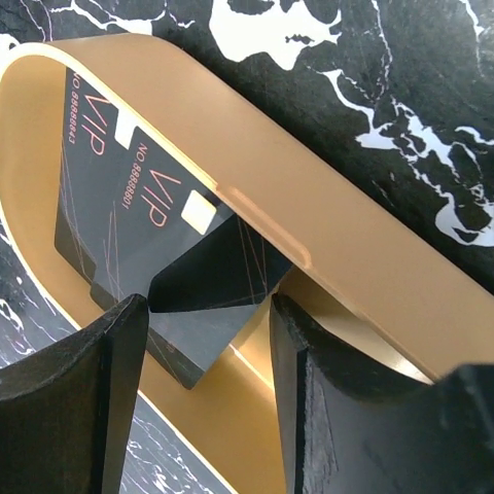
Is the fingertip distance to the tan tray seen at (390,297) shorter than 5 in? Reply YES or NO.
YES
